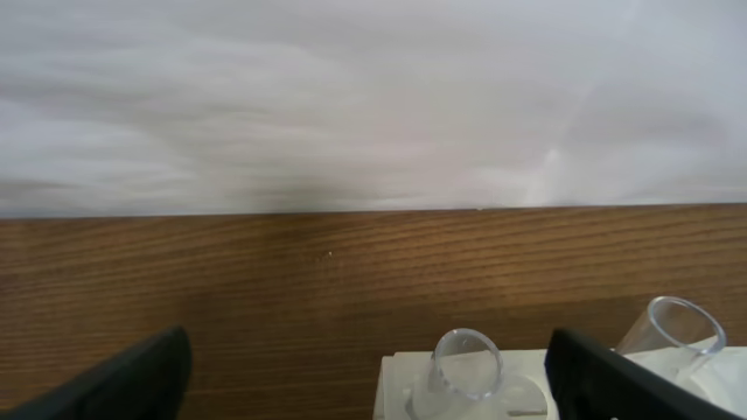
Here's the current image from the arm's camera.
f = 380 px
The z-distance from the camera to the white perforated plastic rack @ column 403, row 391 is 0.127 metres.
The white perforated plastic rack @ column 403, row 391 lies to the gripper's right.
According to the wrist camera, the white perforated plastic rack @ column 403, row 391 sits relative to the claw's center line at 0.036 metres down.
